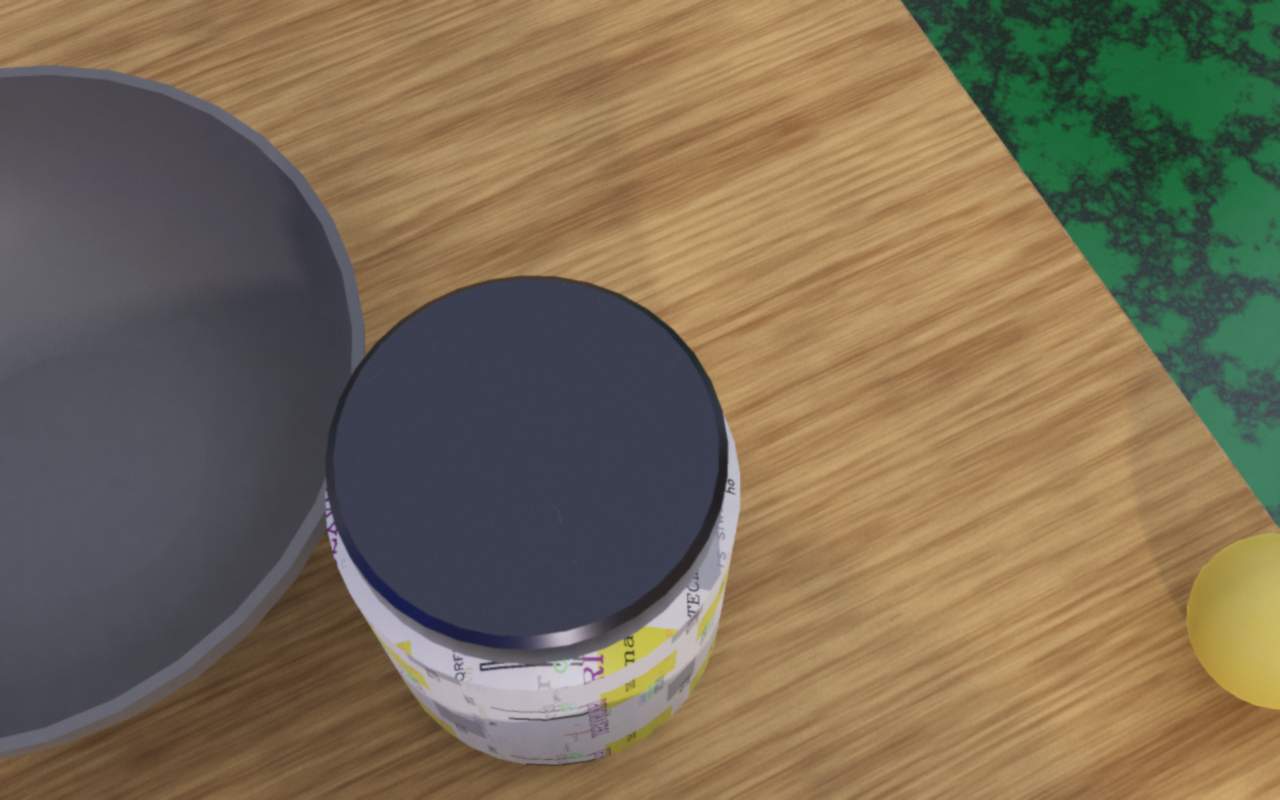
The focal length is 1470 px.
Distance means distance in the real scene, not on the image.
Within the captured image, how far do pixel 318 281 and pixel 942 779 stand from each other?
0.663ft

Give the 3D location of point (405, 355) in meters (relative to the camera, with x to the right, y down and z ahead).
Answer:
(-0.047, -0.009, 0.296)

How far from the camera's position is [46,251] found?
1.346ft

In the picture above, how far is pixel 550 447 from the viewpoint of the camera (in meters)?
0.288

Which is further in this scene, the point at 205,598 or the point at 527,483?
the point at 205,598

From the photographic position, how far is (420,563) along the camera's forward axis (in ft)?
0.913

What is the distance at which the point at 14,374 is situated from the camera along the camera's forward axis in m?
0.408

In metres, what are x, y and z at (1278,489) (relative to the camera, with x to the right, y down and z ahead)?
(0.468, 0.066, 1.081)

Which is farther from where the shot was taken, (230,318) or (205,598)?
(230,318)

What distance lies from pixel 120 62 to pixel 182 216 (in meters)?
0.084

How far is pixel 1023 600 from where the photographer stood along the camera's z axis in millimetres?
386

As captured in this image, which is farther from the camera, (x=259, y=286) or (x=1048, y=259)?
(x=1048, y=259)

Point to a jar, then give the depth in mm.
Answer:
[536, 514], 282 mm

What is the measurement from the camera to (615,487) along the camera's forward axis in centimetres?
28.4

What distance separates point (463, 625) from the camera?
0.273 m

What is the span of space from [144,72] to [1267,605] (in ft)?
1.156

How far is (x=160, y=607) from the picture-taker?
0.379m

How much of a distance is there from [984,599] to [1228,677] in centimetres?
6.2
